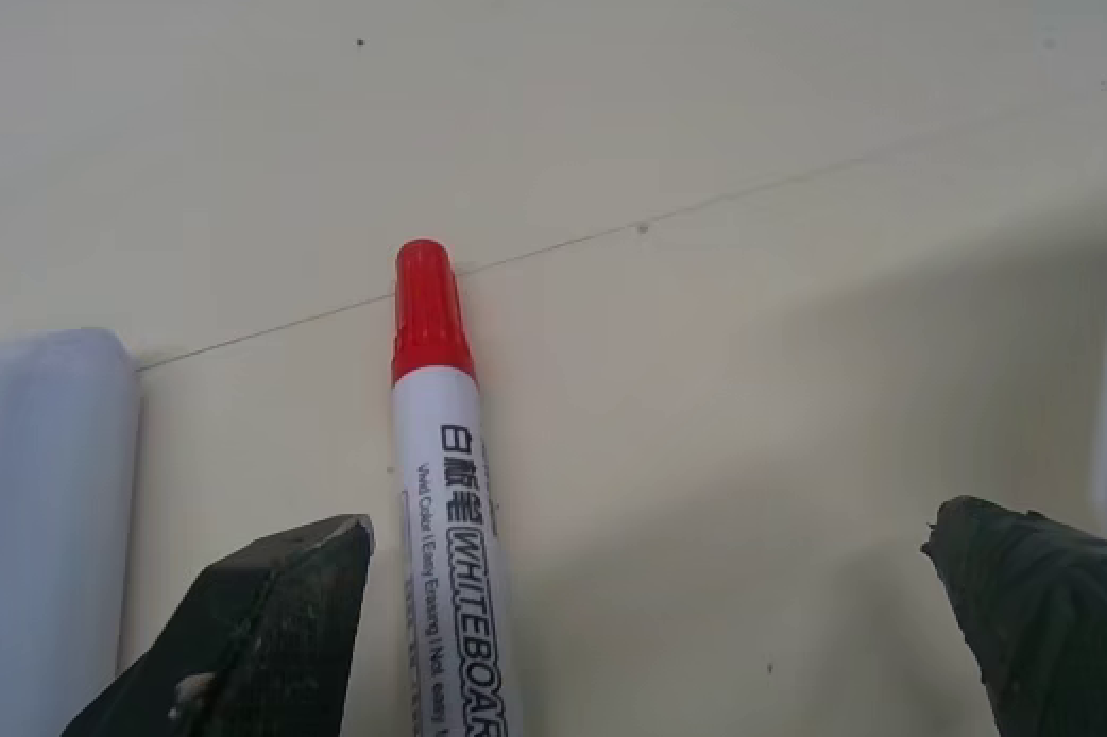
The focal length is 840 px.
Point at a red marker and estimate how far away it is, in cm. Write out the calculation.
Position in the image: (447, 659)
Opposite edges: (407, 612), (505, 606)
Span in the image = √((505 − 407)² + (612 − 606)²) = 98 px
Real span ≈ 1.3 cm
Depth = focal length × real span ÷ span in the image = 840 × 1.3 ÷ 98 = 11.1 cm
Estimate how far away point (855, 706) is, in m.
0.11
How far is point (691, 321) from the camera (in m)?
0.16
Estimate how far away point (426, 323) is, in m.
0.14
